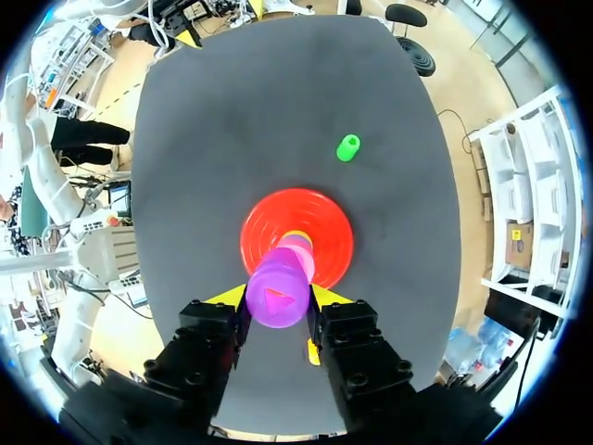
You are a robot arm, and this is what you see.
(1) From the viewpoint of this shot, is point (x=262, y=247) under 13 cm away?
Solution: nope
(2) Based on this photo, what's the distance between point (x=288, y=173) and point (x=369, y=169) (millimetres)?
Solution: about 131 mm
